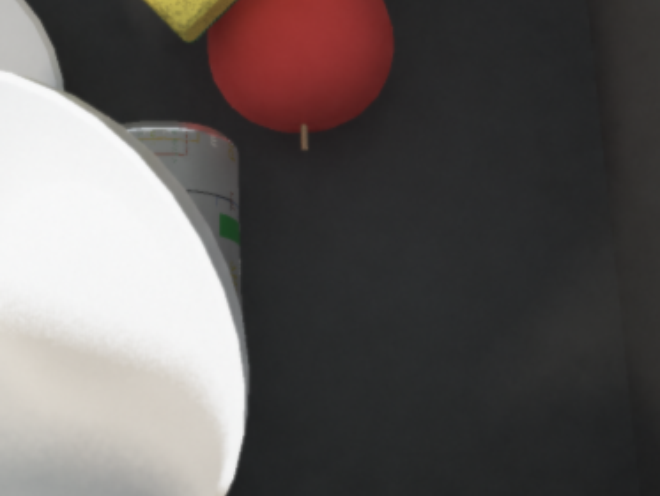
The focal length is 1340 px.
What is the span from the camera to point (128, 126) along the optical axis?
528 mm

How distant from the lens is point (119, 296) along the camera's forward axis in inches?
18.98

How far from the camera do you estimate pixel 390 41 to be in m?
0.551

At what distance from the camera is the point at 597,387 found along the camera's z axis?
1.883ft

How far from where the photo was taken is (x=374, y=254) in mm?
584

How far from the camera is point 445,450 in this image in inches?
22.29

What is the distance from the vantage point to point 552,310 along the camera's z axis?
0.581 metres
